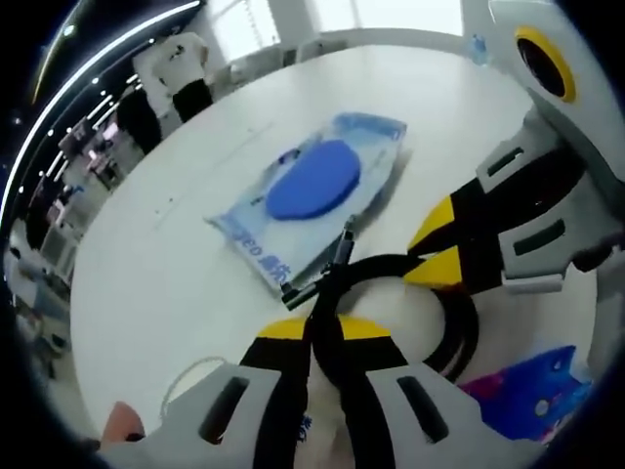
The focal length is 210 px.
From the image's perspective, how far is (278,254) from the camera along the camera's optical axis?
16.2 cm

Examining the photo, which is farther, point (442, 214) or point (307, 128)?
point (307, 128)

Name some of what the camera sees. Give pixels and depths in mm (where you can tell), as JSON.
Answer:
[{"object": "coiled black cable", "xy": [457, 324]}, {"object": "white table", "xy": [166, 284], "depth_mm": 177}, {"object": "wet-wipe pack", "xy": [314, 191], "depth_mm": 185}, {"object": "blue printed packet", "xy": [532, 391]}]

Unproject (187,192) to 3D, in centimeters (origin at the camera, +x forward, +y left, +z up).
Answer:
(27.3, 21.0, 5.6)

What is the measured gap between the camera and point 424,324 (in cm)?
11.4

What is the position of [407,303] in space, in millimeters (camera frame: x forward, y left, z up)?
(125, -59, -50)

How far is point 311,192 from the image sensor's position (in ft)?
0.61

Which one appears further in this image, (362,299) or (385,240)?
(385,240)

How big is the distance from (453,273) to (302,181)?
155 millimetres

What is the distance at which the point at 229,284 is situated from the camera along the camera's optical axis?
0.16 meters

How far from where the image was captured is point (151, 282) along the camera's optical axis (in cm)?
18.3

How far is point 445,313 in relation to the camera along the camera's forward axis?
0.372 ft

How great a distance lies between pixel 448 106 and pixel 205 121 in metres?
0.66

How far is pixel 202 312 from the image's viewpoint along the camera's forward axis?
0.496 ft

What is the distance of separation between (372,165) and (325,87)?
0.38 metres

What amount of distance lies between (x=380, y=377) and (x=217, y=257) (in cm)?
17.9

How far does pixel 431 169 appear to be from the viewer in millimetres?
193
